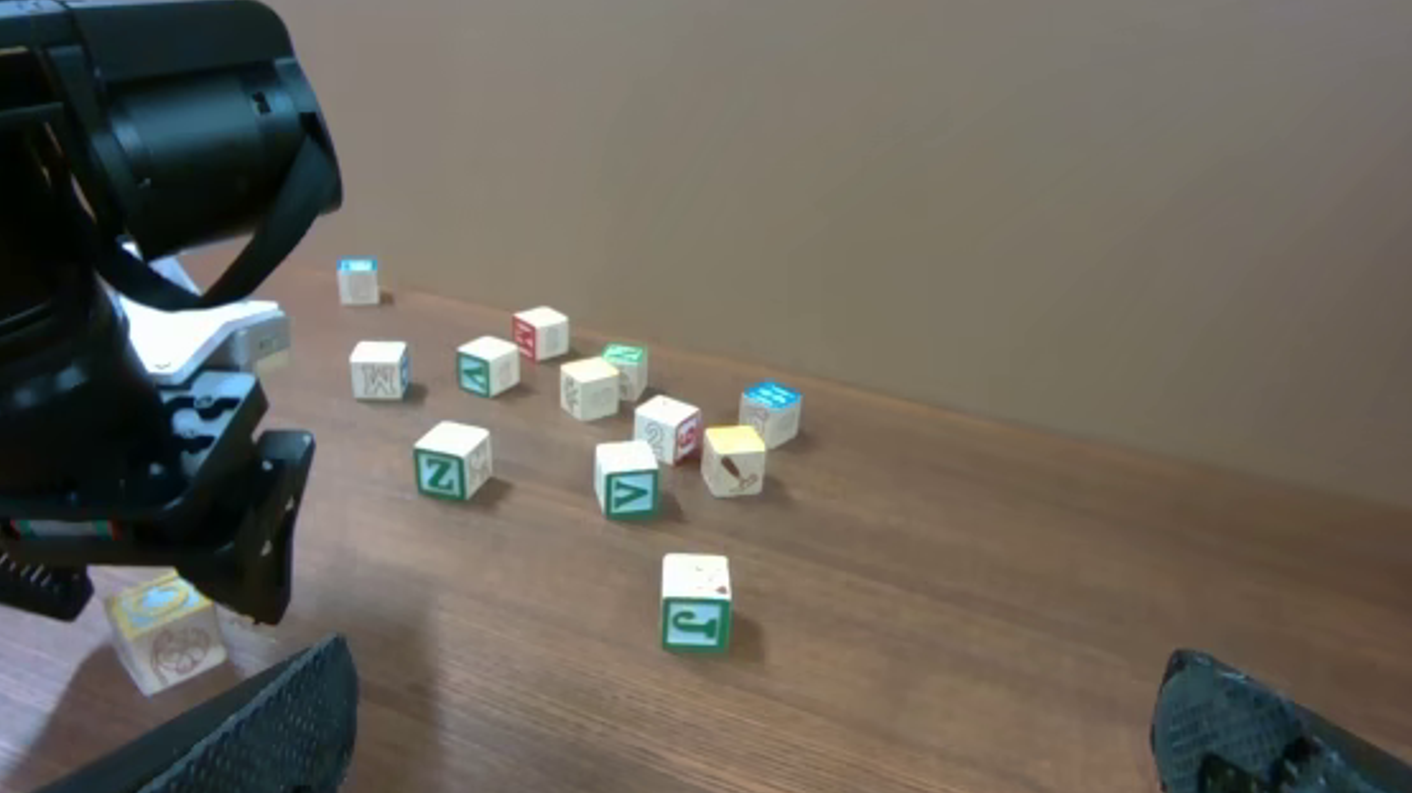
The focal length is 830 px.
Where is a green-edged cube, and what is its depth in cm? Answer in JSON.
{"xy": [691, 597], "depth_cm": 35.1}
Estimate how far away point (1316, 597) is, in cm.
44.7
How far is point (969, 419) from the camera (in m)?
0.610
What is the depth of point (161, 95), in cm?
22.0
